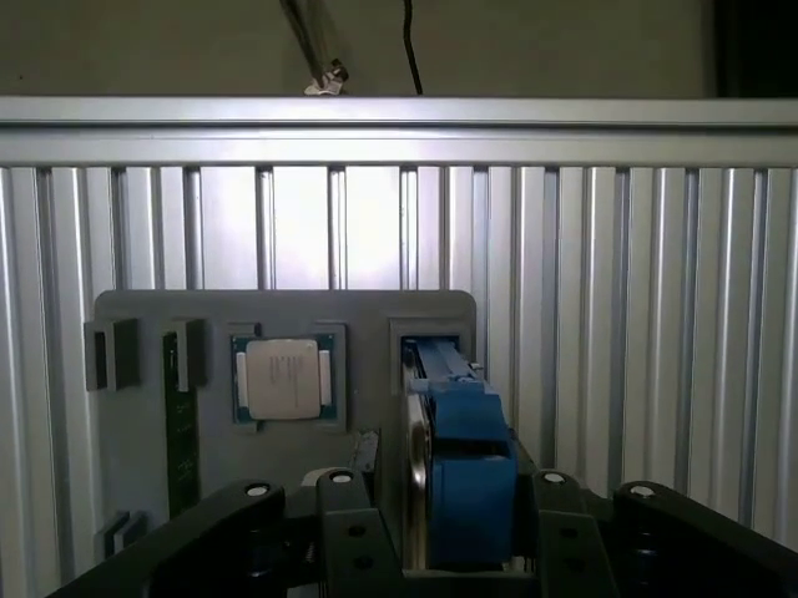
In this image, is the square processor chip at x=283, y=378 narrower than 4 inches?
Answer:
yes
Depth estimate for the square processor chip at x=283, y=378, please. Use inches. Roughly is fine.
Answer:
approximately 10 inches
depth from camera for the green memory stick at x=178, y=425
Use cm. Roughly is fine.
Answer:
approximately 25 centimetres
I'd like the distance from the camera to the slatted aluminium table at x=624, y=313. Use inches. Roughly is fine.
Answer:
approximately 11 inches
